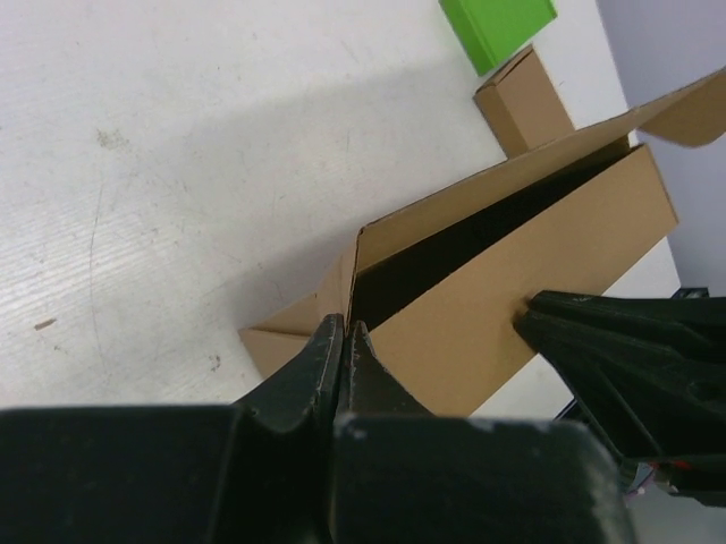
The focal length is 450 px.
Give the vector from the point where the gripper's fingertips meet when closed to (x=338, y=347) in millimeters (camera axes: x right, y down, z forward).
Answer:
(-1, 1, -36)

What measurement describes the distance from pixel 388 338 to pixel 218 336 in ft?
0.610

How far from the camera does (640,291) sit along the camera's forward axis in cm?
61.5

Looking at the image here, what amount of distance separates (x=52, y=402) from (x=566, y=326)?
309 mm

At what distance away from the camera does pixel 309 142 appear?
37.4cm

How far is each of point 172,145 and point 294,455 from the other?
0.325 metres

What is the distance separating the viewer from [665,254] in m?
0.650

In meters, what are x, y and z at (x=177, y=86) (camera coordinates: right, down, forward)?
(-0.134, -0.139, 0.324)

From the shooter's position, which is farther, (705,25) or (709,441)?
(705,25)

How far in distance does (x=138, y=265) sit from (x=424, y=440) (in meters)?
0.320

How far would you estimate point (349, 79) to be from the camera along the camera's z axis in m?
0.395

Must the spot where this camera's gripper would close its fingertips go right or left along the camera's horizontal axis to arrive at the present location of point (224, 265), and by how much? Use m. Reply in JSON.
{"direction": "left", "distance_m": 0.099}

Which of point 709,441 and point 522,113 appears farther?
point 522,113

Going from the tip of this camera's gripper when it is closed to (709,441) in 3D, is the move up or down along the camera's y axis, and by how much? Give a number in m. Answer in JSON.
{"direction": "down", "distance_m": 0.046}

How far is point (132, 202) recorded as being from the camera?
1.011ft

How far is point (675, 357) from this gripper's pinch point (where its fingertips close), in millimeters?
131

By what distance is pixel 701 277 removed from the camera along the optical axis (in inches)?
27.18

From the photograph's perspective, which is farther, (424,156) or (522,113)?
(522,113)

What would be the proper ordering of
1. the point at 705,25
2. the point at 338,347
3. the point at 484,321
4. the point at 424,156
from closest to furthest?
the point at 338,347 < the point at 484,321 < the point at 424,156 < the point at 705,25

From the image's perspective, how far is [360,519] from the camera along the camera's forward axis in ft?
0.094

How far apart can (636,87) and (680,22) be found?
0.089 m

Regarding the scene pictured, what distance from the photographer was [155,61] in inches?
12.49

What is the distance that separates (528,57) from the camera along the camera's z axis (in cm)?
47.1

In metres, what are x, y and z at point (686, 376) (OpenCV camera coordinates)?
(0.121, 0.037, 0.163)

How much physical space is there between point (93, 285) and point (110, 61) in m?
0.154

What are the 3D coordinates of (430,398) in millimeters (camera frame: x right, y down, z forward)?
(32, 55, 202)

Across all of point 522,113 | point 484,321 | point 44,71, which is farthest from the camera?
point 522,113
